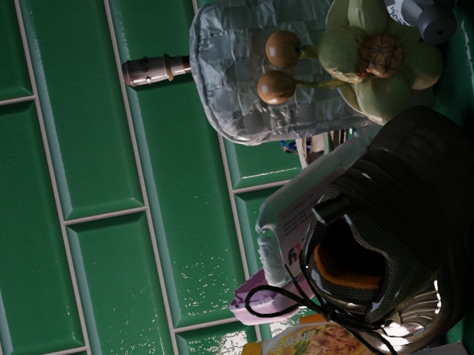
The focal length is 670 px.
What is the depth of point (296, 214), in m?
0.514
